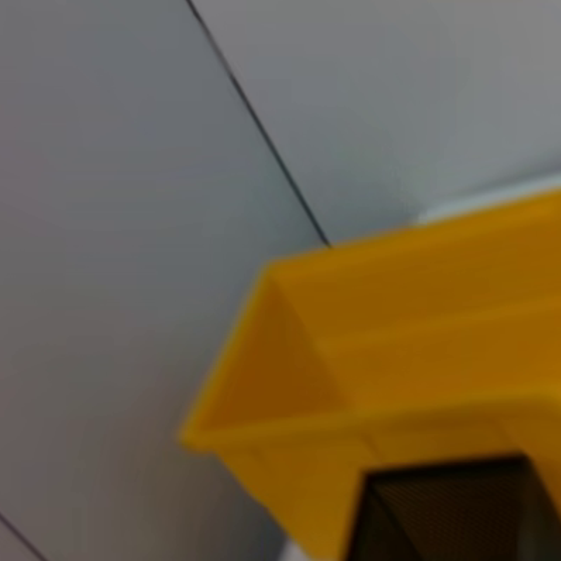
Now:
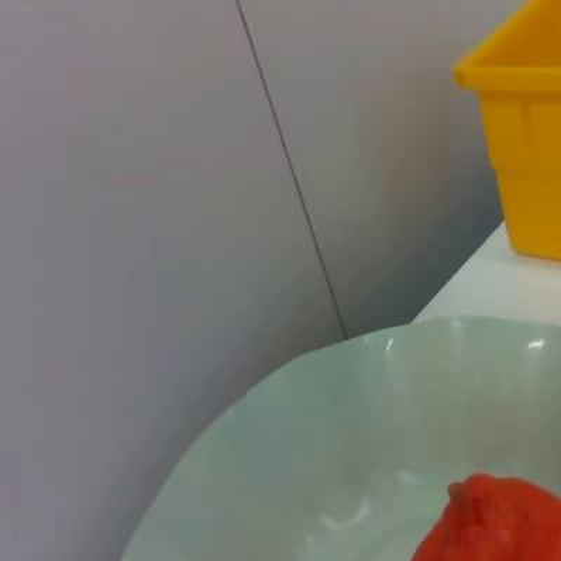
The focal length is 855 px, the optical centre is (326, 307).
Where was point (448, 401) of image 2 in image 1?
out of view
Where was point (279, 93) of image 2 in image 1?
[19, 509]
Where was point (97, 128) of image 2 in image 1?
out of view
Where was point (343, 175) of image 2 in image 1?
[120, 541]
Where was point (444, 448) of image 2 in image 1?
out of view
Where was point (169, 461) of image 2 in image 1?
out of view
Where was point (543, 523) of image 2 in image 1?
out of view
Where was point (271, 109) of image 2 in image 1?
[14, 529]
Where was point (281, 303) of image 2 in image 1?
out of view
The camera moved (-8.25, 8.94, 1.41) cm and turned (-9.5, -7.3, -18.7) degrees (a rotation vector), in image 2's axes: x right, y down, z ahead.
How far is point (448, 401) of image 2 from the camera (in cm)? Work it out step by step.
In image 1: out of view, so can't triangulate
Depth by eye ≈ 36.0 cm
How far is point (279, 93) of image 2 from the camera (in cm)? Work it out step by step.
In image 1: (19, 509)
Lens distortion: small
Corrected for the turn = (19, 509) rotated by (9.5, 7.3, 18.7) degrees = (116, 276)
Parallax in y = 276 − 93 = 183 px
Pixels from centre = 276 − 307 = -31 px
Depth = (focal length × move down − pixels from centre × move ahead) ÷ parallax = (855 × 8.94 − (-31) × 1.41) ÷ 183 = (7643.7 − (-43.71)) ÷ 183 = 7687.41 ÷ 183 = 42.0 cm
